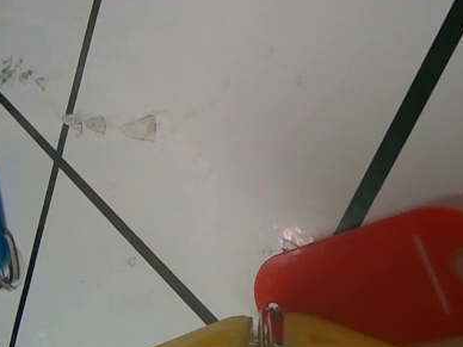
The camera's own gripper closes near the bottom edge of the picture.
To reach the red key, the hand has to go right.
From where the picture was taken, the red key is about 8.7 cm away.
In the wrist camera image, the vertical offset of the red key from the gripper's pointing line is 1.6 cm up.
